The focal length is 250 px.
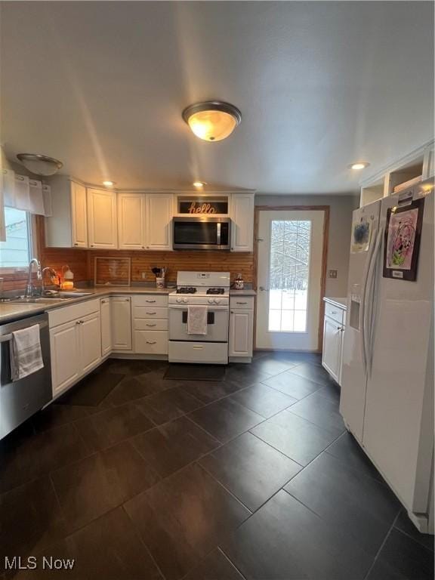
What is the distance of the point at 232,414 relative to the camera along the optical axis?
7.16 ft

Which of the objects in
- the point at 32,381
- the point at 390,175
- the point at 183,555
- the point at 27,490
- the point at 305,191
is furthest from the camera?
the point at 305,191

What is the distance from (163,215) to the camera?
11.3 feet

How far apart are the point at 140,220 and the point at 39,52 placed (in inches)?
92.4

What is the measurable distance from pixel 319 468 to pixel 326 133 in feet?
7.41

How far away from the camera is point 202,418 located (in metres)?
2.12

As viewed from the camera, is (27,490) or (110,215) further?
(110,215)

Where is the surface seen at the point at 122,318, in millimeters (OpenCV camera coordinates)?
(-1226, 366, 3283)

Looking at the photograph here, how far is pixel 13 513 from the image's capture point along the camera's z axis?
1.30 meters

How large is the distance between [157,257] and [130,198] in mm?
872

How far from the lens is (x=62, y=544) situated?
116 centimetres

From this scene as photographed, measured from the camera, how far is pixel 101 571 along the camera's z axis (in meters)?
1.06

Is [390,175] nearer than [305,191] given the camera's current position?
Yes

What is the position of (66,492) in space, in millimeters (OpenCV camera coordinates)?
(-850, 1134, 1425)

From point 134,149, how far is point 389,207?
6.41 feet

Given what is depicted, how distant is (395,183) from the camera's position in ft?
7.78

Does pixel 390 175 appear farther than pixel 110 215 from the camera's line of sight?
No

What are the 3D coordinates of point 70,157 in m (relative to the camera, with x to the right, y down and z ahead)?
(-1.36, -1.23, 2.35)

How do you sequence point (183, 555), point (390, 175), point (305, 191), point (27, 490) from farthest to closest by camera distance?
point (305, 191) → point (390, 175) → point (27, 490) → point (183, 555)

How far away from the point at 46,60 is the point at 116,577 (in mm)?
2277

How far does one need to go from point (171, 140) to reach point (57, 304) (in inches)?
65.7

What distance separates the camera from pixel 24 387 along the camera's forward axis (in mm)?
1870

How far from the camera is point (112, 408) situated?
225 centimetres
